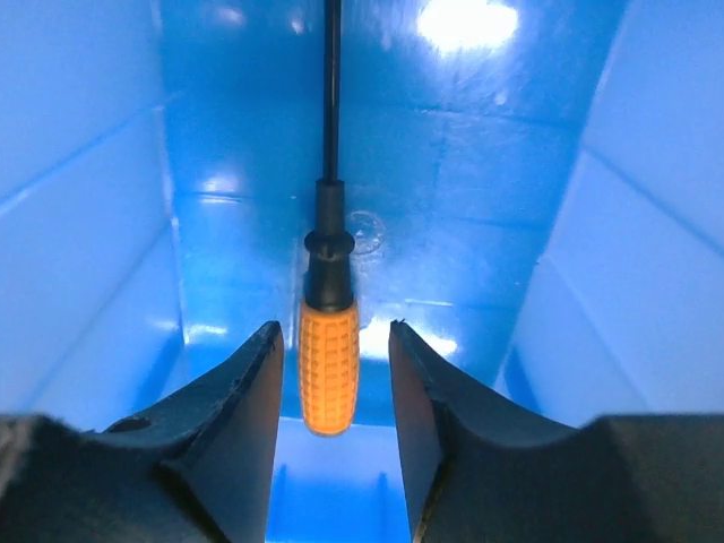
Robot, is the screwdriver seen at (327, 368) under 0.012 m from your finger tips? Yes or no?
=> no
